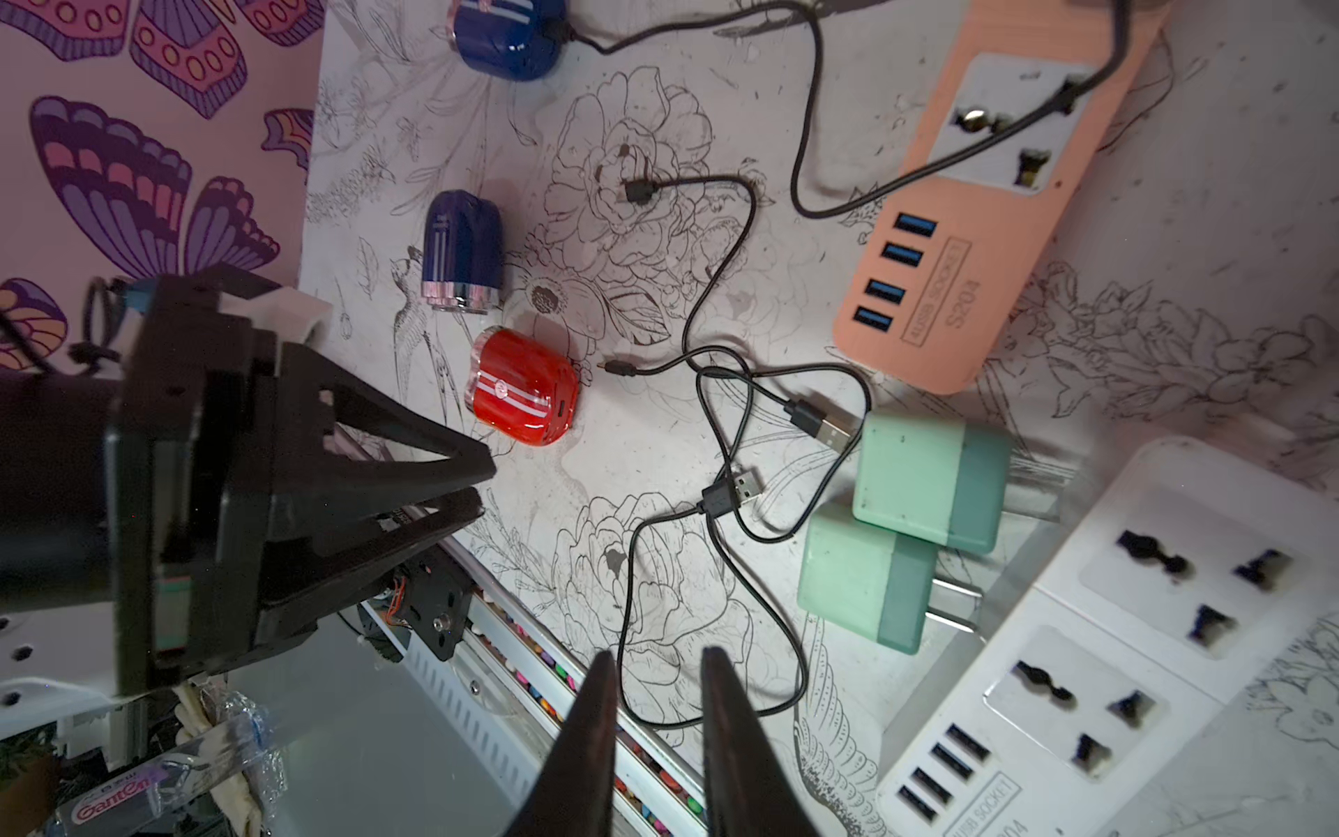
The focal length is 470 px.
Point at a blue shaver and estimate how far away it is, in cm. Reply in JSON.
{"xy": [462, 231], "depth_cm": 28.7}
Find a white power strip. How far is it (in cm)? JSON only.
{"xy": [1132, 626], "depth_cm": 13.8}
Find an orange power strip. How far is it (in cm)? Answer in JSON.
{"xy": [964, 228], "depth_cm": 15.2}
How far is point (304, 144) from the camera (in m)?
0.50
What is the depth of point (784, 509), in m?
0.22
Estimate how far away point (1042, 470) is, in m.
0.17
